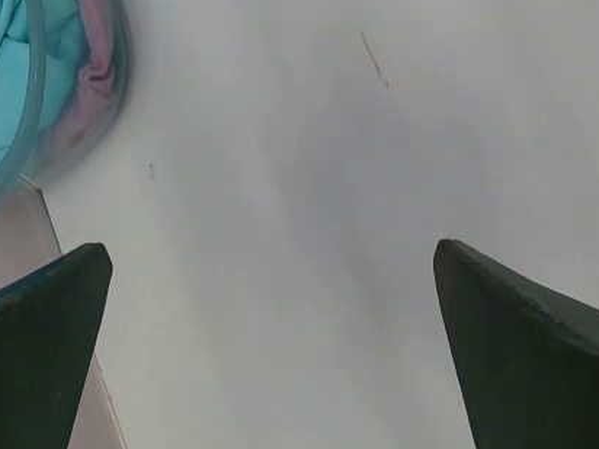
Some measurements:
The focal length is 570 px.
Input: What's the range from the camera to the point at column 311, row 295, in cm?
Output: 25.4 centimeters.
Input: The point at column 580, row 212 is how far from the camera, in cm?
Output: 18.8 centimeters.
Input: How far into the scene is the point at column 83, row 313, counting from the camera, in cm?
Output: 13.0 centimeters.
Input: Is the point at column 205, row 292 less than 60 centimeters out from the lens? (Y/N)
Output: Y.
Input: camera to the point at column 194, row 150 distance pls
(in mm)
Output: 280 millimeters.
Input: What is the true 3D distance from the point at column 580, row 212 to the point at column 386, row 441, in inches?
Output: 4.9 inches.
